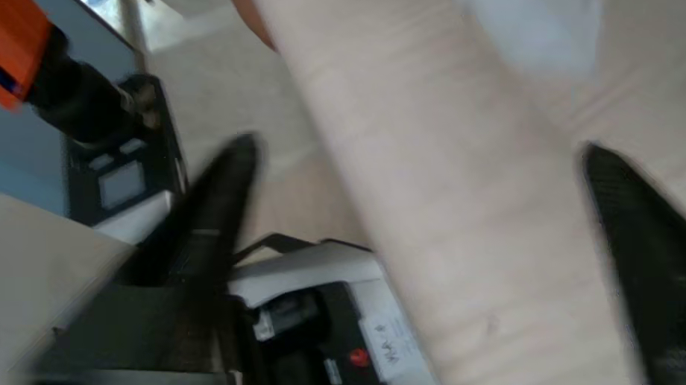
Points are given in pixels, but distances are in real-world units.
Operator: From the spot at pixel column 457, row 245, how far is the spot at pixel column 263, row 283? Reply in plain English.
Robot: My estimate is 70.9 cm.
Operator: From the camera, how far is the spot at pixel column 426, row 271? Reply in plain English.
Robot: Looks like 26.9 cm.
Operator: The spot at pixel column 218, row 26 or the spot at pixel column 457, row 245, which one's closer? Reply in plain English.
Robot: It's the spot at pixel column 457, row 245.
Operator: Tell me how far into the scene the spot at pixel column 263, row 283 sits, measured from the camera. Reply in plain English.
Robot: 92.9 cm.
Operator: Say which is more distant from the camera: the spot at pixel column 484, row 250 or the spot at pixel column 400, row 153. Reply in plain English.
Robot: The spot at pixel column 400, row 153 sits farther back.
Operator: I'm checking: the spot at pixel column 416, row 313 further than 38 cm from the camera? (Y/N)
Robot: N
